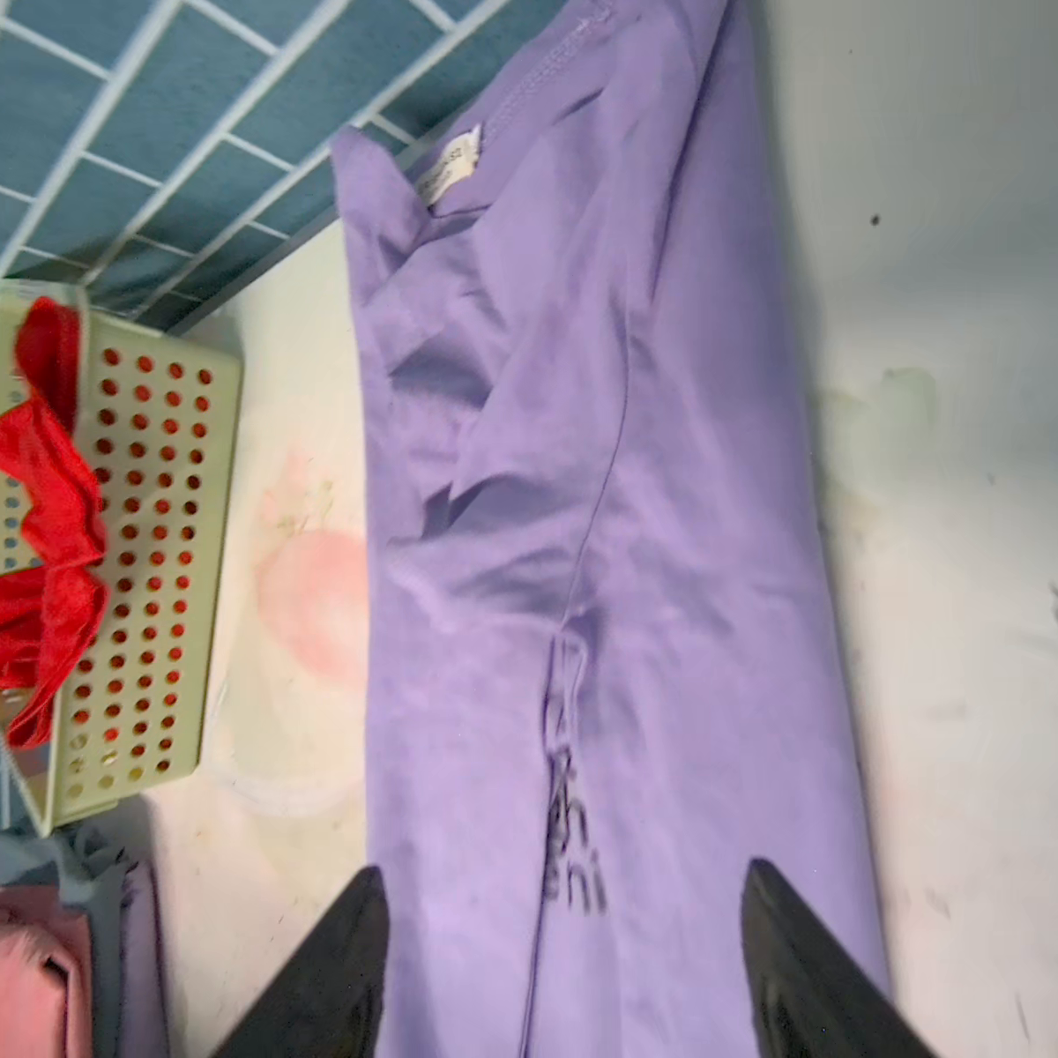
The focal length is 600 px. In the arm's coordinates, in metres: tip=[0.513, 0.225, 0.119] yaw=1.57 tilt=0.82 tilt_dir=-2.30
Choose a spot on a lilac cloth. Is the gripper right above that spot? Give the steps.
Lilac cloth: pixel (608, 729)
Spot straight below the gripper: (765, 751)
Error right in the image ≈ -0.053 m
Error up in the image ≈ -0.001 m
Image right, in the arm's axes = (cos(yaw), sin(yaw)) = (cos(1.57), sin(1.57)) = (0.001, 1.000)
Image up, in the arm's axes = (-sin(yaw), cos(yaw)) = (-1.000, 0.001)
Move = error right · image right + error up · image up = -0.053 · (0.001, 1.000) + (-0.001) · (-1.000, 0.001) = (0.001, -0.053) m
Goal = tip + move = (0.513, 0.225) + (0.001, -0.053) = (0.514, 0.172) m
Length of the move = √(0.001² + (-0.053)²) = 0.053 m
Lined up (within 0.02 m)? 0.053 ≥ 0.02, so no
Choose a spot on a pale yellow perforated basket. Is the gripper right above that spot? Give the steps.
Pale yellow perforated basket: pixel (156, 387)
Spot straight below the gripper: (765, 751)
Error right in the image ≈ -0.314 m
Error up in the image ≈ 0.147 m
Image right, in the arm's axes = (cos(yaw), sin(yaw)) = (cos(1.57), sin(1.57)) = (0.001, 1.000)
Image up, in the arm's axes = (-sin(yaw), cos(yaw)) = (-1.000, 0.001)
Move = error right · image right + error up · image up = -0.314 · (0.001, 1.000) + 0.147 · (-1.000, 0.001) = (-0.147, -0.314) m
Goal = tip + move = (0.513, 0.225) + (-0.147, -0.314) = (0.366, -0.089) m
Length of the move = √((-0.147)² + (-0.314)²) = 0.347 m
Lined up (within 0.02 m)? 0.347 ≥ 0.02, so no
